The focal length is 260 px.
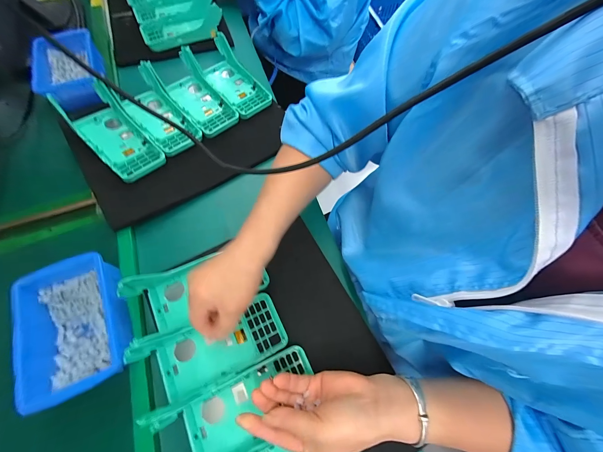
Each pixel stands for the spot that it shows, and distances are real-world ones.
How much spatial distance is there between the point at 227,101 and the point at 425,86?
0.39m

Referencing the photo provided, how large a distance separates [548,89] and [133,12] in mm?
803

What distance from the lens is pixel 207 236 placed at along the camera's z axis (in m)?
0.40

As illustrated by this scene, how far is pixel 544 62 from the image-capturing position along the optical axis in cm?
13.4

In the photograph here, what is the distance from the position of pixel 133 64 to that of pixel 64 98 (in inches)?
6.41

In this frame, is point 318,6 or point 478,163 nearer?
point 478,163

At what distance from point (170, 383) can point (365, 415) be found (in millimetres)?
229

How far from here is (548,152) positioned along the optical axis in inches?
5.38

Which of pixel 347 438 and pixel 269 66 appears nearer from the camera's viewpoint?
pixel 347 438

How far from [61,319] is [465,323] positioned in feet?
1.46

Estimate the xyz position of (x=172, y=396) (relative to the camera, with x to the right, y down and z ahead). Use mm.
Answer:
(-151, 200, 300)

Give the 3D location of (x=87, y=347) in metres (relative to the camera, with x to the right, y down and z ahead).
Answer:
(-0.263, 0.150, 0.315)

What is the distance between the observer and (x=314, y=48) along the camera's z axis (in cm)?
63.9

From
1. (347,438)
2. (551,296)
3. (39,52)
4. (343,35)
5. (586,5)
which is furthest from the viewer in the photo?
(343,35)

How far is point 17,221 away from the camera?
15.77 inches

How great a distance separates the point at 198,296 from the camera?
26.2 centimetres

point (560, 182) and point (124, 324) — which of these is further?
point (124, 324)

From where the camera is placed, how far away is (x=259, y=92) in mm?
506

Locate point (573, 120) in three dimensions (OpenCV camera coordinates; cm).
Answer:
(13.5, -5.3, 12.7)

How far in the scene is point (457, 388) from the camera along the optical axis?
263mm

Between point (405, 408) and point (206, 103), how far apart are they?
554 mm

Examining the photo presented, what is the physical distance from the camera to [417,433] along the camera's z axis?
24.5 cm

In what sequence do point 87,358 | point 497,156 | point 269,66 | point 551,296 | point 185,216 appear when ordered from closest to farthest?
point 551,296 → point 497,156 → point 87,358 → point 185,216 → point 269,66
